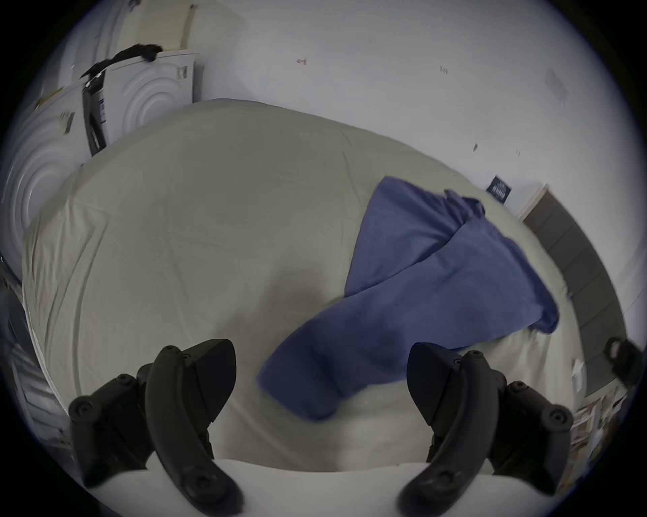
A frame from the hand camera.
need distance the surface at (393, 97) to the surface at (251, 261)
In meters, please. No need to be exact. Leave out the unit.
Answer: 0.98
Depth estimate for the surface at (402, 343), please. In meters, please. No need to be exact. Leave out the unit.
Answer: 0.15
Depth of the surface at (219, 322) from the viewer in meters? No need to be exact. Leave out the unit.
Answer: 0.13
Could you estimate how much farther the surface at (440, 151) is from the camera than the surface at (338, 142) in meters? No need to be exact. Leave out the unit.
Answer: 0.31
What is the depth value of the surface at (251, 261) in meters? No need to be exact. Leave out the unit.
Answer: 0.18
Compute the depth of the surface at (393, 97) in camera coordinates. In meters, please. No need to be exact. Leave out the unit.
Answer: 0.64
